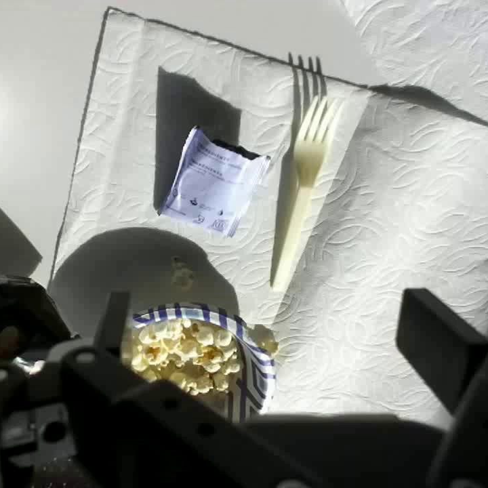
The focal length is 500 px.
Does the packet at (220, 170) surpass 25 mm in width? yep
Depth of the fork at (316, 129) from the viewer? I'd estimate 360 mm.
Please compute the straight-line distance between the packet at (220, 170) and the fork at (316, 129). Roughly 78 mm in a straight line.
